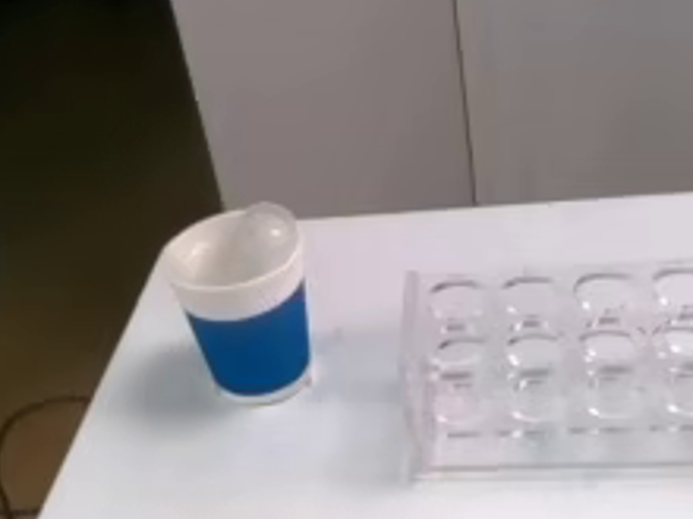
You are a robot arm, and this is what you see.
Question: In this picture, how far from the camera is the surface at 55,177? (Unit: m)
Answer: 2.573

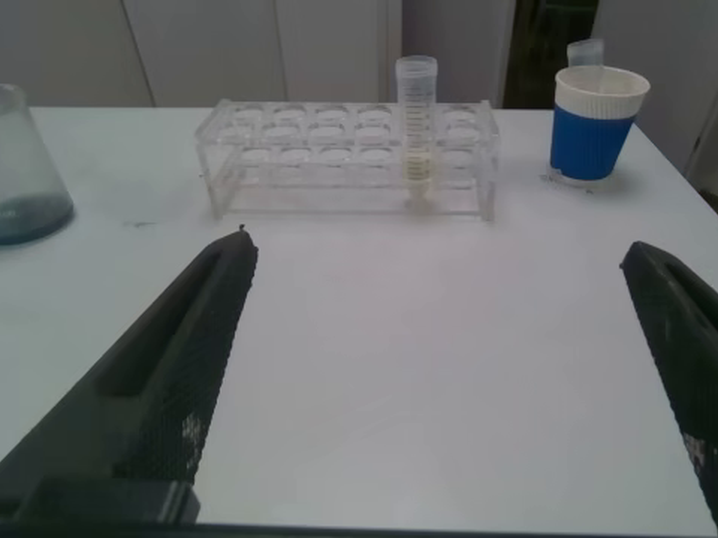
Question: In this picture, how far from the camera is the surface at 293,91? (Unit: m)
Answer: 1.370

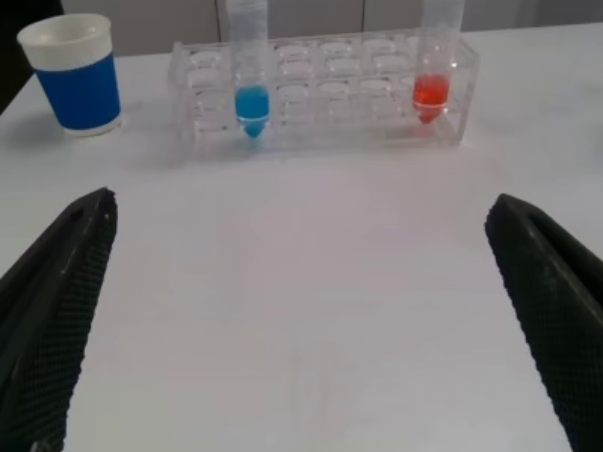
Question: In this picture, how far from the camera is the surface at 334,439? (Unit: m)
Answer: 0.230

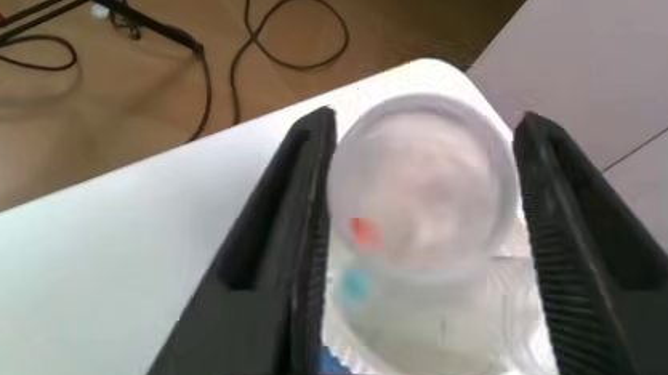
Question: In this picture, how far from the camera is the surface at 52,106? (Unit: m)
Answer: 1.012

